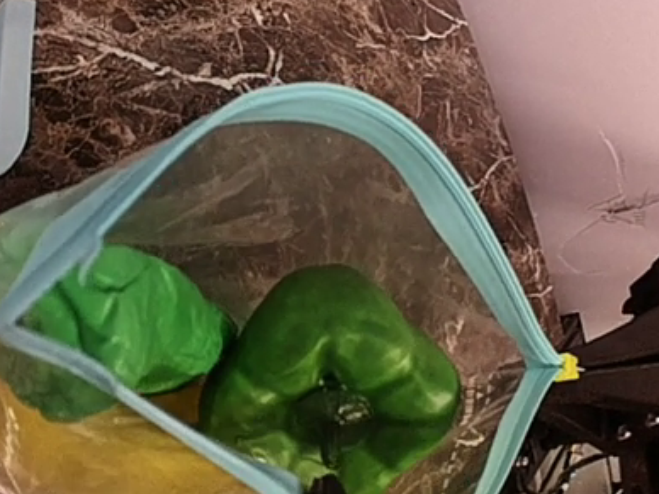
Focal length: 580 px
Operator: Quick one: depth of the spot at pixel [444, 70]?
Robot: 58.4 cm
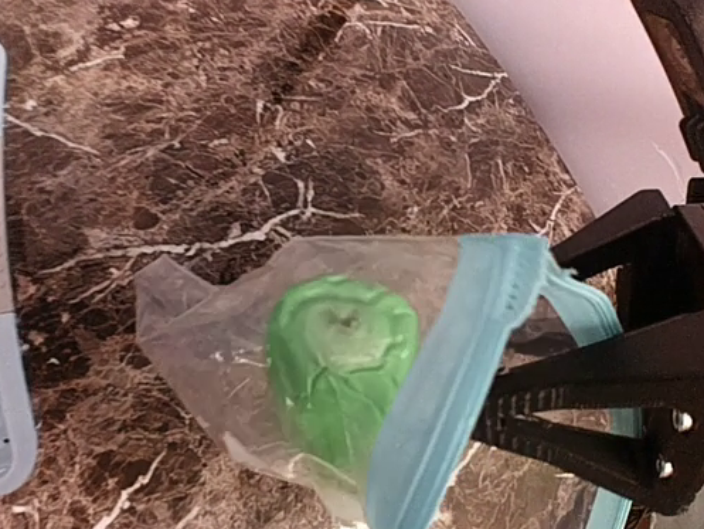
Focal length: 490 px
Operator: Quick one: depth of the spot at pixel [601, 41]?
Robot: 53.4 cm
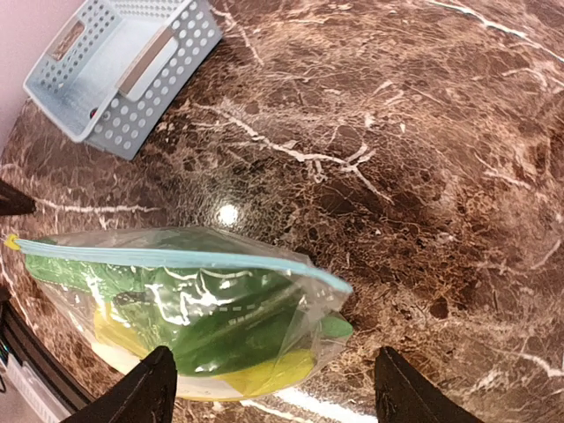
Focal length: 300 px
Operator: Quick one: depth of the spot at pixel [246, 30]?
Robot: 32.2 cm
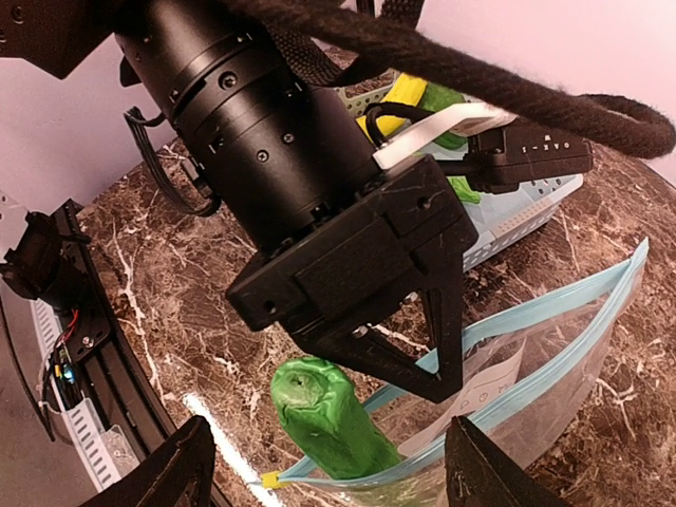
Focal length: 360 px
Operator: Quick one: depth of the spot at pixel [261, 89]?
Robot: 9.9 cm
